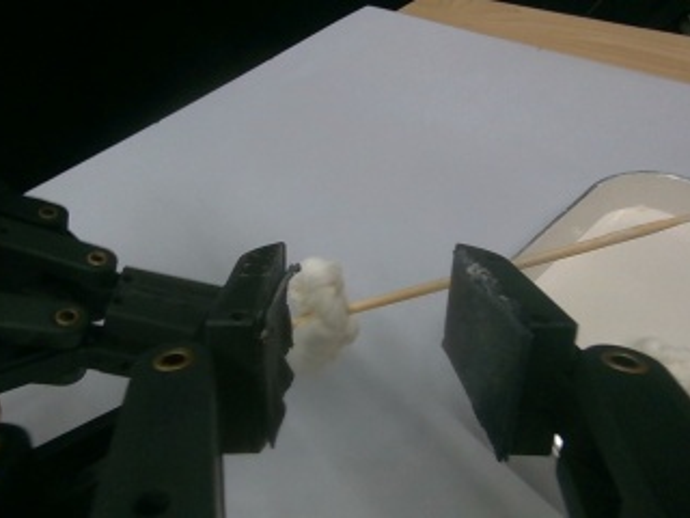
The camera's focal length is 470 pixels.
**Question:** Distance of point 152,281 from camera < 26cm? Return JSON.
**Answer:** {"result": true}

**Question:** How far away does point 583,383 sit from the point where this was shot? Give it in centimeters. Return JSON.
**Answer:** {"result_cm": 6.9}

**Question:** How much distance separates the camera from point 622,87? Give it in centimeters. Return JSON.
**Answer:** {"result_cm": 31.7}

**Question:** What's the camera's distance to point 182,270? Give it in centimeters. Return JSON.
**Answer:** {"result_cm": 27.4}

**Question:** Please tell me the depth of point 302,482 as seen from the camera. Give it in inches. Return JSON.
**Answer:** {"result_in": 7.2}

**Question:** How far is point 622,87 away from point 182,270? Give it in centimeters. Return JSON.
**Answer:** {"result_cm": 30.7}

